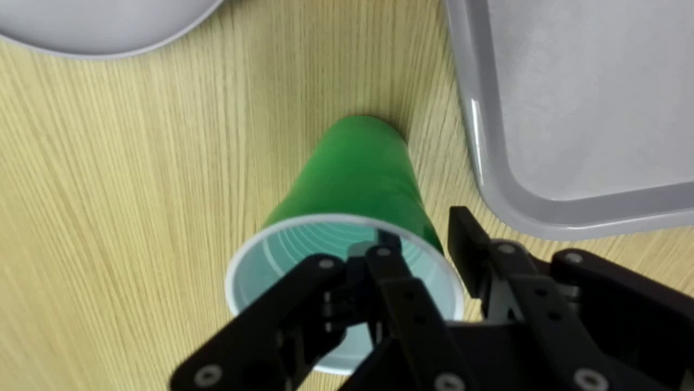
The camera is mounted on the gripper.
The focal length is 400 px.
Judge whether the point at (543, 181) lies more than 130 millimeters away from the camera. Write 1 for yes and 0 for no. 1
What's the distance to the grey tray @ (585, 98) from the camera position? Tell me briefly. Estimated at 212 millimeters.
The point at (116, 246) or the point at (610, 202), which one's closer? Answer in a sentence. The point at (610, 202) is closer to the camera.
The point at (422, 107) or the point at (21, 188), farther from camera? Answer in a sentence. The point at (21, 188) is deeper.
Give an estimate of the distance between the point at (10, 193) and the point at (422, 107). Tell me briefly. Just about 327 millimeters.
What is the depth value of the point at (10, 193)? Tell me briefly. Maybe 314 millimeters.
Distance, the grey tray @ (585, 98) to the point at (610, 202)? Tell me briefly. Straight line: 70 millimeters.
